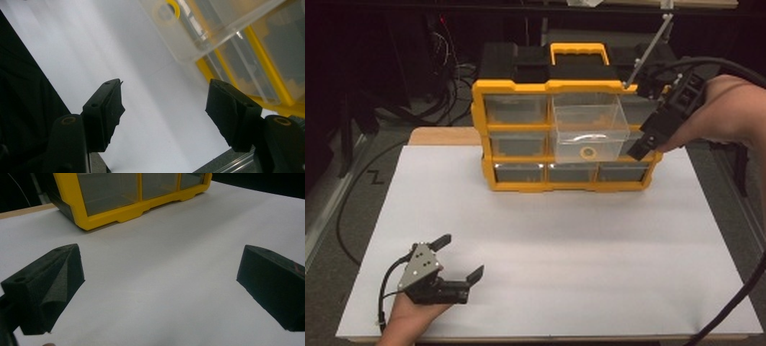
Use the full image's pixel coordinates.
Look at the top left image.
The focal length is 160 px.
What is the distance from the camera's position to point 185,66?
399 mm

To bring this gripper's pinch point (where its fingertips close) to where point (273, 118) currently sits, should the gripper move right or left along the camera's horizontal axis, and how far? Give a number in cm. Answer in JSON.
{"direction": "right", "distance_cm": 4.5}

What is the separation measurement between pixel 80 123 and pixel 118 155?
38.6 cm

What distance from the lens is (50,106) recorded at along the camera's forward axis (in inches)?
17.28

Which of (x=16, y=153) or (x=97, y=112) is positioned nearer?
(x=97, y=112)

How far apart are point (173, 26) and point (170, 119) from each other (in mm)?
236

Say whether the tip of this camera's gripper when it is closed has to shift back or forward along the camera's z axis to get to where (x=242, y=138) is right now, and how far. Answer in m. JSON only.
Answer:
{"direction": "back", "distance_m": 0.036}

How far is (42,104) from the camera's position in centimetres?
43.6

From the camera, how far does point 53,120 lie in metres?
0.442

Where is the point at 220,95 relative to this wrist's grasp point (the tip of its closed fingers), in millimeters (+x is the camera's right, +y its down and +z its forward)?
(31, -1, -21)

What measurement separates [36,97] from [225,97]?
0.503 metres

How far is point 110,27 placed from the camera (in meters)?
0.380

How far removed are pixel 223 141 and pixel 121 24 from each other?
405 millimetres

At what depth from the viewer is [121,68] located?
15.40 inches

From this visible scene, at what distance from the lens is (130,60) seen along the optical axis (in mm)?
390

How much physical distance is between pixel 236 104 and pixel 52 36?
0.431m

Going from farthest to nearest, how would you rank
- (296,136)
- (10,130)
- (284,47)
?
(10,130)
(284,47)
(296,136)

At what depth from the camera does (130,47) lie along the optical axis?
388 millimetres

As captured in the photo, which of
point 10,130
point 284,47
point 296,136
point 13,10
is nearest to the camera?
point 296,136

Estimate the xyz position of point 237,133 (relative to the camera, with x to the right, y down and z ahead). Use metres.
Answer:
(0.042, 0.023, 0.078)

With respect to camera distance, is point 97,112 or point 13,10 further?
point 13,10

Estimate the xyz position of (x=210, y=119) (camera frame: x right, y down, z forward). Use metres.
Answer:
(0.154, 0.087, 0.414)

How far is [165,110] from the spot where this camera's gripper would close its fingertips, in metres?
0.301

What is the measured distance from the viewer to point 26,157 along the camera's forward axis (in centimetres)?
41.3

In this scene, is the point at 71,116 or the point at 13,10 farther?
the point at 13,10

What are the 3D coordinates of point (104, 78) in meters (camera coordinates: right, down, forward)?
(-0.120, -0.018, 0.390)

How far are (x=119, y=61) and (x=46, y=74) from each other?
178 mm
